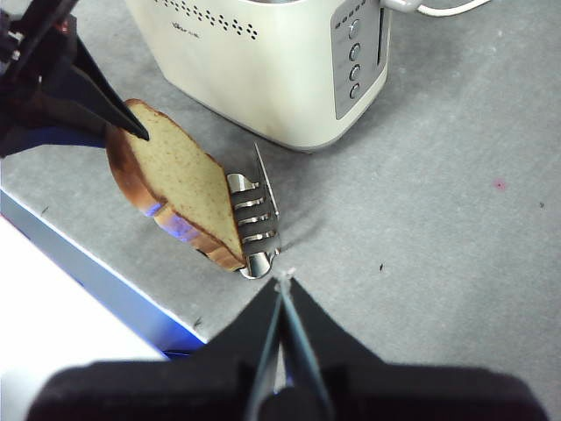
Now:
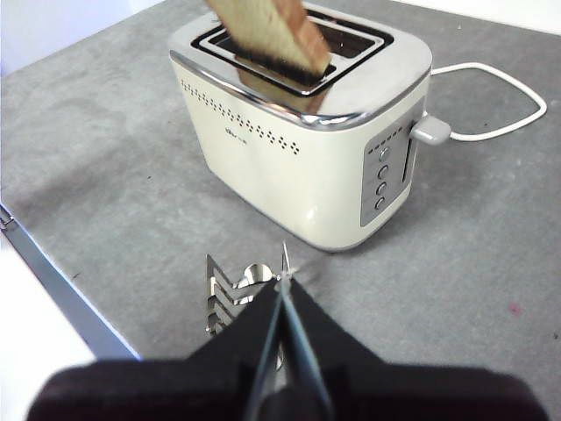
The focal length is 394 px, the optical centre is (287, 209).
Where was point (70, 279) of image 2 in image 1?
[40, 214]
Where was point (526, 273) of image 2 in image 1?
[510, 147]
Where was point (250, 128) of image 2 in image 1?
[198, 16]
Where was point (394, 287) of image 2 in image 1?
[376, 179]
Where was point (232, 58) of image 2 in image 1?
out of view
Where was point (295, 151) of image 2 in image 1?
[253, 35]
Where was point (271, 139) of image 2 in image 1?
[224, 25]
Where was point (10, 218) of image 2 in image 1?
out of view
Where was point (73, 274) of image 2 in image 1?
[41, 209]
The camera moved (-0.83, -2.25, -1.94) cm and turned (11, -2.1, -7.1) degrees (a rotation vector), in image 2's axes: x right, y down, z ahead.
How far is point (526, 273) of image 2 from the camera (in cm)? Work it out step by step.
Match in image 1: (510, 147)
Lens distortion: small
Without the rotation = (510, 147) rotated by (-11, 2.1, 7.1) degrees = (530, 252)
Parallax in y = 252 - 273 = -21 px
Pixels from centre = 252 - 209 = 43 px
Depth = (focal length * move down - pixels from centre * move ahead) / parallax = (394 * (-2.25) - 43 * (-1.94)) / (-21) = (-886.5 - (-83.42)) / (-21) = -803.08 / (-21) = 38.2 cm
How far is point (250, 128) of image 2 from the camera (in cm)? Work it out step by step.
Match in image 1: (198, 16)
Lens distortion: small
Without the rotation = (198, 16) rotated by (-11, 2.1, 7.1) degrees = (237, 96)
Parallax in y = 96 - 128 = -32 px
Pixels from centre = 96 - 209 = -113 px
Depth = (focal length * move down - pixels from centre * move ahead) / parallax = (394 * (-2.25) - (-113) * (-1.94)) / (-32) = (-886.5 - 219.22) / (-32) = -1105.72 / (-32) = 34.6 cm
